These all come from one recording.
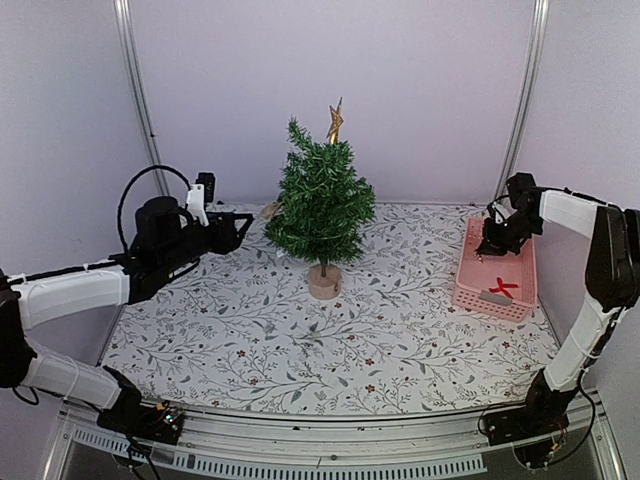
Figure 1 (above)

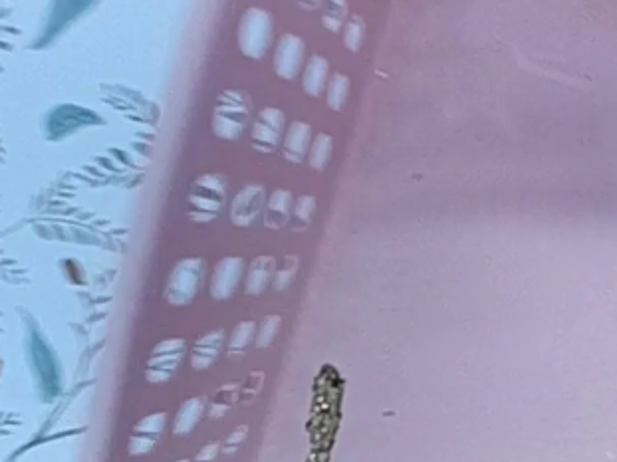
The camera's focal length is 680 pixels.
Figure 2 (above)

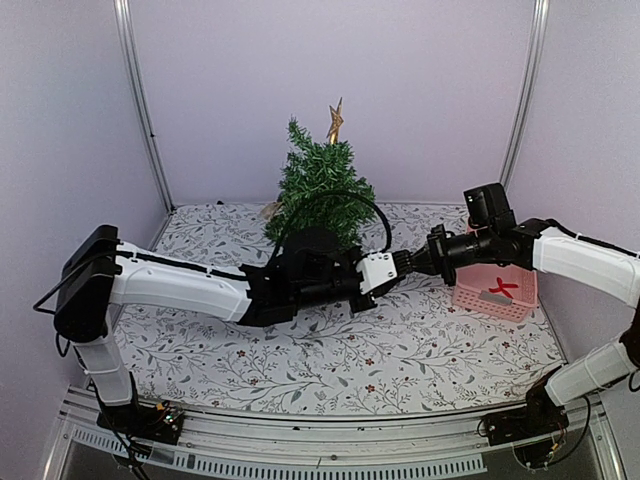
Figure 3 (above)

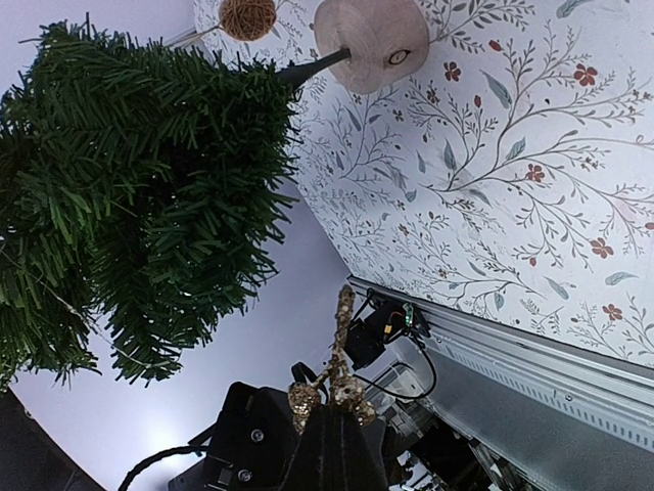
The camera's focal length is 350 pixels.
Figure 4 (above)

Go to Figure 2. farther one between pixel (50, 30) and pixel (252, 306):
Pixel (50, 30)
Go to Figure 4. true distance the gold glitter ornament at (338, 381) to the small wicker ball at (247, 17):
31 centimeters
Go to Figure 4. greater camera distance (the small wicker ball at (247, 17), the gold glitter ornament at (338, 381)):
The small wicker ball
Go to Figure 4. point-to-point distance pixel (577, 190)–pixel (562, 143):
3 centimeters
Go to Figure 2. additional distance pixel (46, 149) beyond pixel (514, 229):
4 centimeters
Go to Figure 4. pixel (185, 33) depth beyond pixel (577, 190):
50 centimeters
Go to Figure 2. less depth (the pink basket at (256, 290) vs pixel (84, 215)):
The pink basket at (256, 290)
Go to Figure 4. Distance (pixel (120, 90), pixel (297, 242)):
70 centimeters
